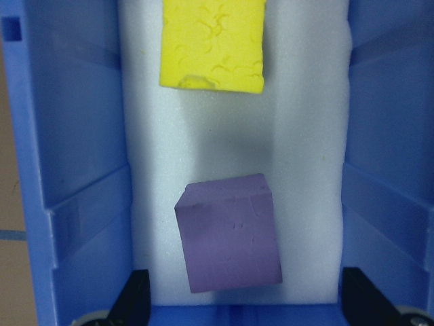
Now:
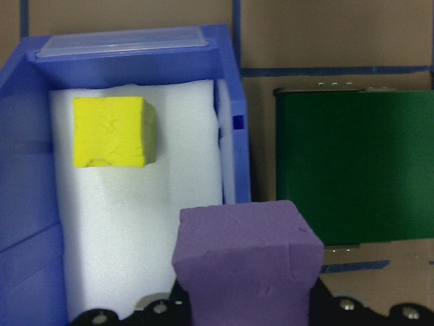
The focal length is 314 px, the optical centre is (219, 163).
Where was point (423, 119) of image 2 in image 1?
out of view
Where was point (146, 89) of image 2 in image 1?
out of view
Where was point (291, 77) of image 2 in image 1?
out of view
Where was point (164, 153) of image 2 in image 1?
[271, 81]
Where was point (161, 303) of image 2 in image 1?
on the gripper
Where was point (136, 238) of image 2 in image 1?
hidden
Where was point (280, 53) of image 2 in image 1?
out of view
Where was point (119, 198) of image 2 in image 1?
[206, 140]
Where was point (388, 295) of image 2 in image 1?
out of view
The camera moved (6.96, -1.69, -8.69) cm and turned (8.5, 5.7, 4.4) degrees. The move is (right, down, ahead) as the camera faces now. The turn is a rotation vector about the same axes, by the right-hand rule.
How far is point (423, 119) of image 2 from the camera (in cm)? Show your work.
In image 1: out of view, so can't triangulate
Estimated depth ≈ 30.7 cm
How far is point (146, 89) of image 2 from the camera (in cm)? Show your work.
In image 1: out of view, so can't triangulate
Estimated depth ≈ 32.6 cm
